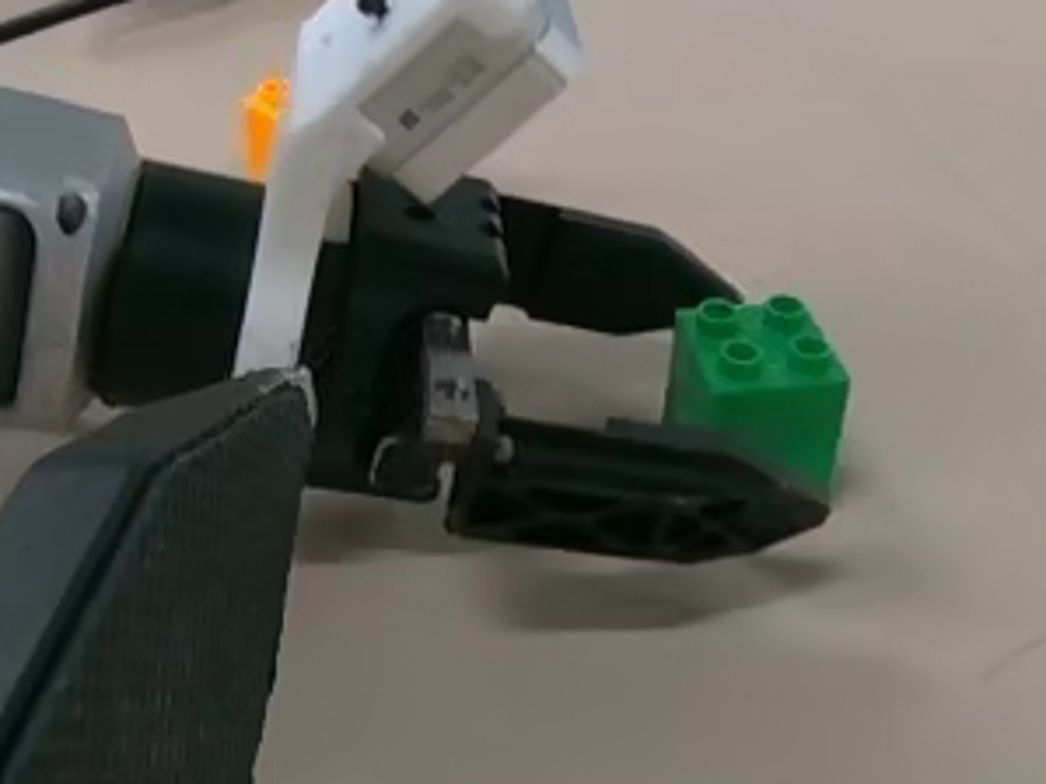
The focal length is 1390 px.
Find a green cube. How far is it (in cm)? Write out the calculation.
Pixel: (764, 386)
Edge pixels: (670, 376), (846, 404)
Size in the image = √((846 - 670)² + (404 - 376)²) = 178 px
True size ≈ 3.7 cm
Depth = focal length · true size / size in the image = 1390 · 3.7 / 178 = 28.9 cm
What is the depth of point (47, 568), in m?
0.066
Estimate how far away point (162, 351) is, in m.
0.244
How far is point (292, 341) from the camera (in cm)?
23.2
